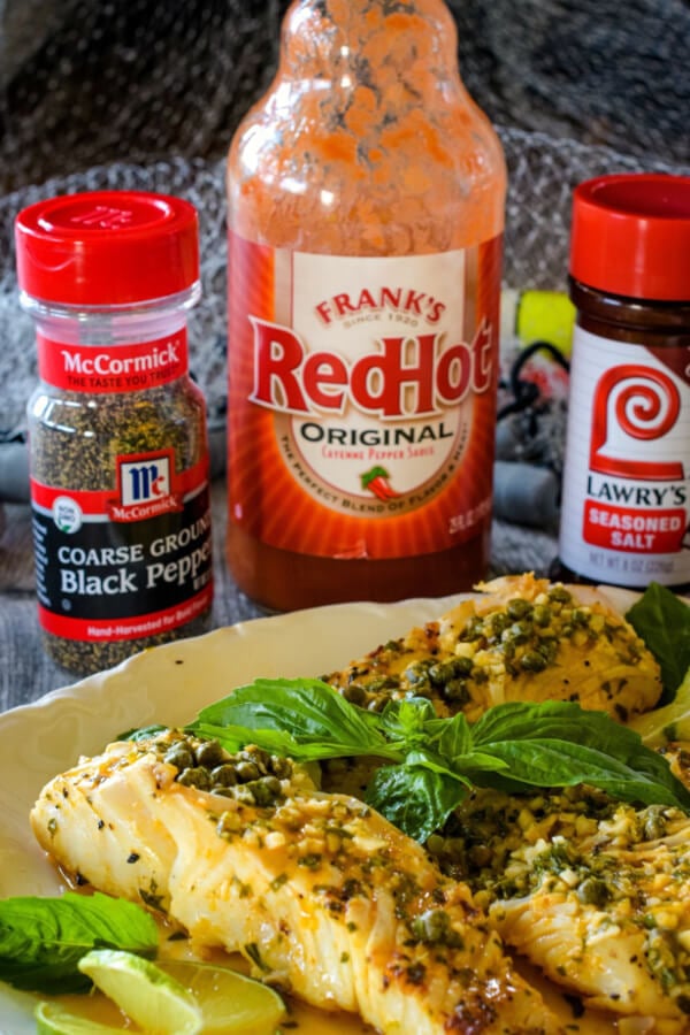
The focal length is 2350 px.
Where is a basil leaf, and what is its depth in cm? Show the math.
Position in the image: (298, 717)
Endpoints: (199, 712), (383, 735)
Span in pixels = sqrt((383 - 199)**2 + (735 - 712)**2) = 185 px
Physical span ~ 4.4 cm
Distance = focal length * physical span / span in pixels = 2350 * 4.4 / 185 = 55.9 cm
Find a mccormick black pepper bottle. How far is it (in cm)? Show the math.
Position in the image: (115, 426)
Endpoints: (108, 191), (122, 657)
Span in pixels = sqrt((122 - 108)**2 + (657 - 191)**2) = 466 px
Physical span ~ 12.6 cm
Distance = focal length * physical span / span in pixels = 2350 * 12.6 / 466 = 63.5 cm
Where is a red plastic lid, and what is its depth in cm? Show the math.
Position in the image: (107, 248)
Endpoints: (17, 253), (197, 242)
Span in pixels = sqrt((197 - 17)**2 + (253 - 242)**2) = 180 px
Physical span ~ 4.7 cm
Distance = focal length * physical span / span in pixels = 2350 * 4.7 / 180 = 61.4 cm
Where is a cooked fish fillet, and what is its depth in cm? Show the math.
Position in the image: (514, 654)
Endpoints: (323, 677), (645, 648)
Span in pixels = sqrt((645 - 323)**2 + (677 - 648)**2) = 323 px
Physical span ~ 8.1 cm
Distance = focal length * physical span / span in pixels = 2350 * 8.1 / 323 = 58.9 cm
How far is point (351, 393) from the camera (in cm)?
65.6
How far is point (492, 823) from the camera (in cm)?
53.8
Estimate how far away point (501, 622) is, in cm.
59.2
